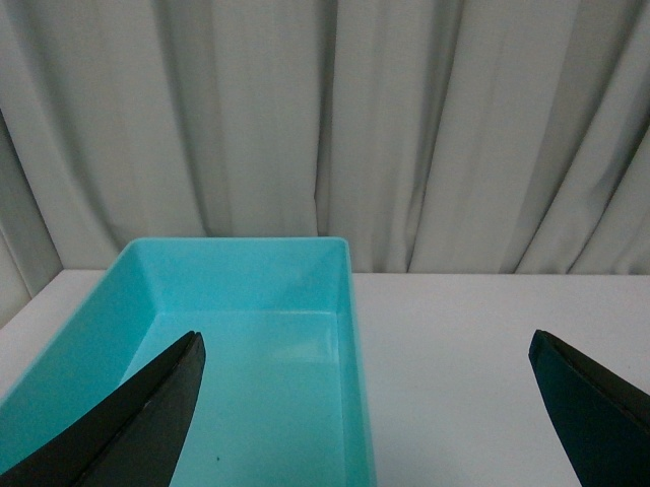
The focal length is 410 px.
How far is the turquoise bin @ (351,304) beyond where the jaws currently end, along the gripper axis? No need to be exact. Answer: Roughly 20 cm.
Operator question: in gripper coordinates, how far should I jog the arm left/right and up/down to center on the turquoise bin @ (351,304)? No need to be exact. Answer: Right: 1 cm, down: 15 cm.
